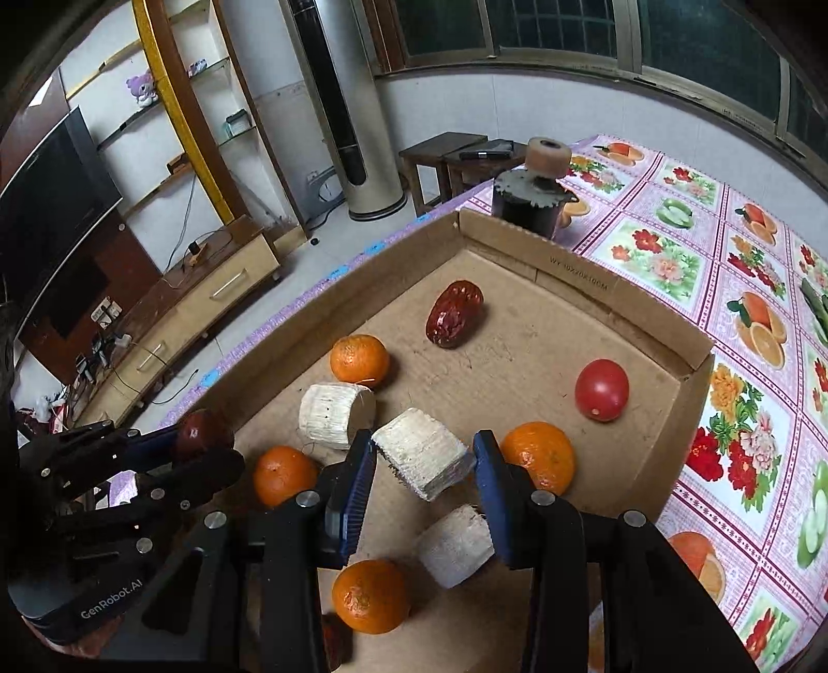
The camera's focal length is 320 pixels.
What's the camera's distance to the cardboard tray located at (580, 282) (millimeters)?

Around 181mm.

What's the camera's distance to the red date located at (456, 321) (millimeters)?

Around 179mm.

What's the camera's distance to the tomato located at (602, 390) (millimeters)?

Around 137mm.

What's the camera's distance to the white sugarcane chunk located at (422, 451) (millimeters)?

Around 102mm.

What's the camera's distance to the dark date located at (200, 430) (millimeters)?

Around 118mm.

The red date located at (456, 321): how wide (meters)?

Around 0.027m.

